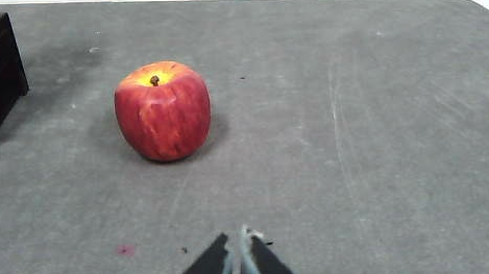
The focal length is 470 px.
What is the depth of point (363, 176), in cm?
35.4
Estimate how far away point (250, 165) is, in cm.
36.8
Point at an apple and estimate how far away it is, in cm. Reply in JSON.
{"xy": [163, 111], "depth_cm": 33.4}
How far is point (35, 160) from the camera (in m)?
0.371
